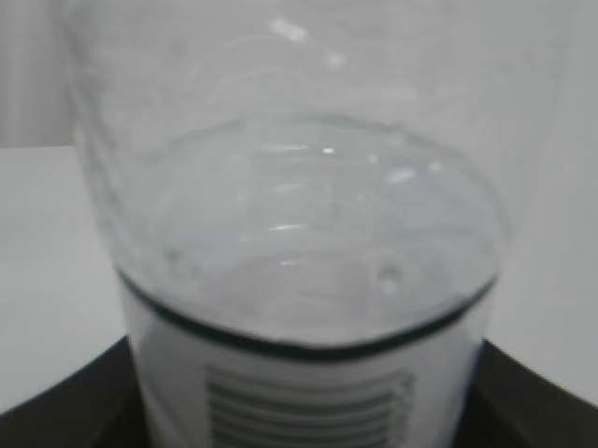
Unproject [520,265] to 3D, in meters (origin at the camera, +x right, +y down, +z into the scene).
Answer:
(0.198, 0.053, 0.416)

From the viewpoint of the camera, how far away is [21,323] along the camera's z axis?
465 mm

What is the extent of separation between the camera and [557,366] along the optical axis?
0.407 metres

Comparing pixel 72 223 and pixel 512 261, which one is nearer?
pixel 512 261

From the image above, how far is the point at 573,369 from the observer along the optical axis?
1.305 feet

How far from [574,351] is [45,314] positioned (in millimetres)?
504

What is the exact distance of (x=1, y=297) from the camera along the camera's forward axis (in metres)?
0.492

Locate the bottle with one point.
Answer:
(308, 281)

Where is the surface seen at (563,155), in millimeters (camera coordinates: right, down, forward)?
(221, -44, 389)

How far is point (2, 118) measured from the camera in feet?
2.409

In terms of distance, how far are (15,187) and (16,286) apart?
7.69 inches

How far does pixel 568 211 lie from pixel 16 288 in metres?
0.552

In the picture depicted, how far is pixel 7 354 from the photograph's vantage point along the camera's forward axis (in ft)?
1.411

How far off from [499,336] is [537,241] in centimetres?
10.0

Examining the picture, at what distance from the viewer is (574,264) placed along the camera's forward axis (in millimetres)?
387

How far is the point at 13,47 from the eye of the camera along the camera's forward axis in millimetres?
685
